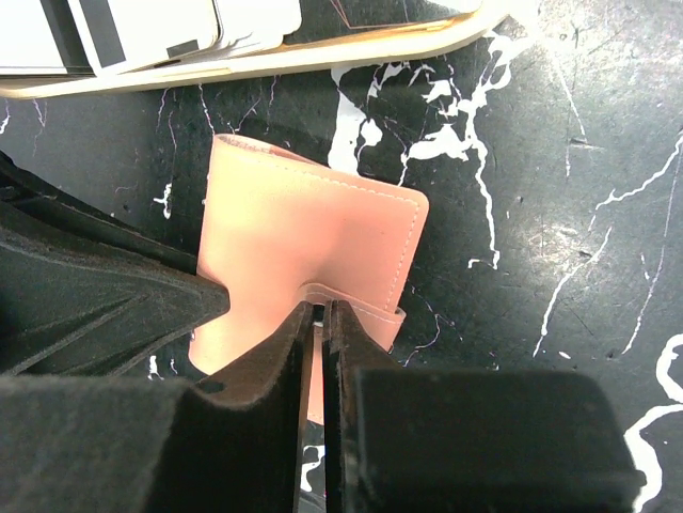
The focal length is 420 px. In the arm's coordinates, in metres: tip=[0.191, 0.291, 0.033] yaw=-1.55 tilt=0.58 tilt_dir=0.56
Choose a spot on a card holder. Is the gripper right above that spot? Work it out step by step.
Card holder: at (295, 230)
Spot straight below the gripper: (321, 304)
Gap right in the picture ≈ -0.010 m
Gap up in the picture ≈ 0.027 m
Picture right, in the arm's axes = (cos(yaw), sin(yaw)) = (cos(-1.55), sin(-1.55)) = (0.021, -1.000)
Picture up, in the arm's axes = (-sin(yaw), cos(yaw)) = (1.000, 0.021)
Move = gap right · picture right + gap up · picture up = -0.010 · (0.021, -1.000) + 0.027 · (1.000, 0.021) = (0.027, 0.011) m
Target = tip + move = (0.191, 0.291) + (0.027, 0.011) = (0.218, 0.302) m
Distance to move = √(0.027² + 0.011²) = 0.029 m
Lined up (within 0.02 m)? 0.029 ≥ 0.02, so no
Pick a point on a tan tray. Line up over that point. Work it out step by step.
Tan tray: at (428, 40)
Spot straight below the gripper: (321, 304)
Gap right in the picture ≈ 0.034 m
Gap up in the picture ≈ 0.082 m
Picture right, in the arm's axes = (cos(yaw), sin(yaw)) = (cos(-1.55), sin(-1.55)) = (0.021, -1.000)
Picture up, in the arm's axes = (-sin(yaw), cos(yaw)) = (1.000, 0.021)
Move = gap right · picture right + gap up · picture up = 0.034 · (0.021, -1.000) + 0.082 · (1.000, 0.021) = (0.083, -0.032) m
Target = tip + move = (0.191, 0.291) + (0.083, -0.032) = (0.274, 0.259) m
Distance to move = √(0.083² + (-0.032)²) = 0.089 m
Lined up before moving (within 0.02 m)? 0.089 ≥ 0.02, so no
